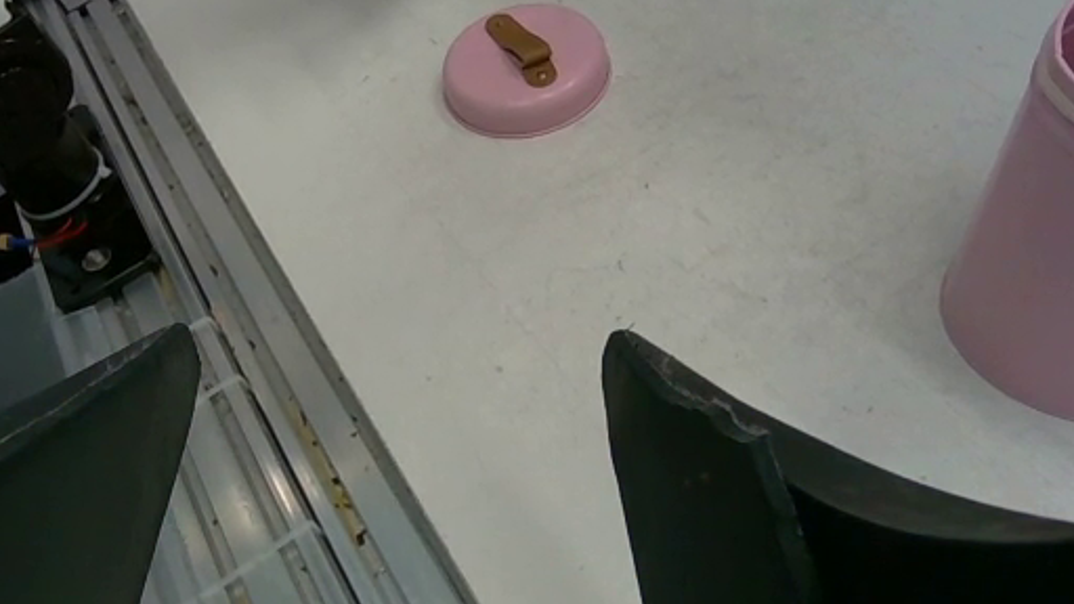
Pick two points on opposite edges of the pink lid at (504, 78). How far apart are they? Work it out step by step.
True size ≈ 10.4 cm
Opposite edges: (445, 98), (603, 45)
Size in pixels = √((603 − 445)² + (98 − 45)²) = 167 px
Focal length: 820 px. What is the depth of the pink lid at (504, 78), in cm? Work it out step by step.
Depth = focal length × true size ÷ size in pixels = 820 × 10.4 ÷ 167 = 51.1 cm
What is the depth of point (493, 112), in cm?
51.0
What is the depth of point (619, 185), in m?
0.474
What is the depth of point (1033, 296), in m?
0.312
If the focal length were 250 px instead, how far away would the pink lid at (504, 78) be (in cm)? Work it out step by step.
Depth = focal length × true size ÷ size in pixels = 250 × 10.4 ÷ 167 = 15.6 cm
